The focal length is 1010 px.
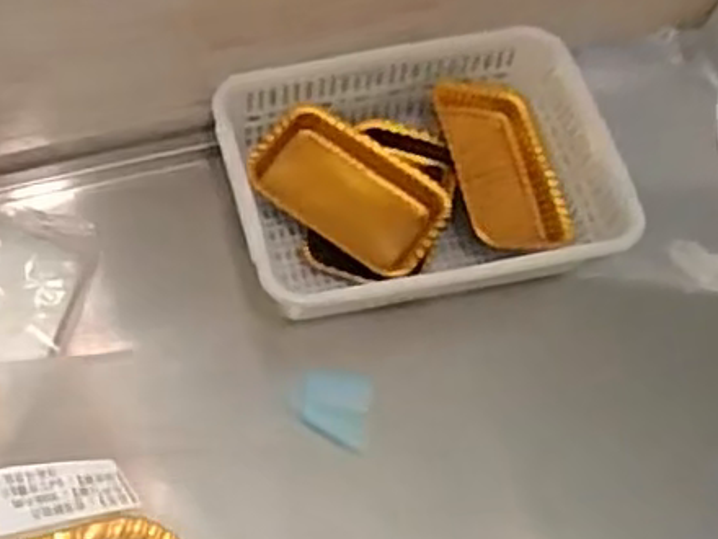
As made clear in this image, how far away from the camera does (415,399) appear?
3.119 feet

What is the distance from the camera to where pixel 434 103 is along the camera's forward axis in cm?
108.2

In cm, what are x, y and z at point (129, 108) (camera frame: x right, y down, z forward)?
(-22.5, -15.5, 97.9)

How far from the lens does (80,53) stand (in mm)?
901

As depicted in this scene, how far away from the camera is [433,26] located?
1.046 m

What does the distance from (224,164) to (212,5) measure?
0.158 m

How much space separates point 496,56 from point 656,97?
0.203 meters

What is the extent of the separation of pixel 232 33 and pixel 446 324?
1.098 ft

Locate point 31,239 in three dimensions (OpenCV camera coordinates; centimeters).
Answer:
(-31.9, -3.1, 95.1)

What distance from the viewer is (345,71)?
103.8cm

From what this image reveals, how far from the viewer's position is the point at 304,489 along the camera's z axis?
2.976 ft

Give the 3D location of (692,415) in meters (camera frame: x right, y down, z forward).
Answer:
(0.293, 0.139, 0.995)

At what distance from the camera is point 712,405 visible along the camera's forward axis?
3.287 ft

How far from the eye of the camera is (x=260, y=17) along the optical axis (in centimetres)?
94.6

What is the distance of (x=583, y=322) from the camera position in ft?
3.352
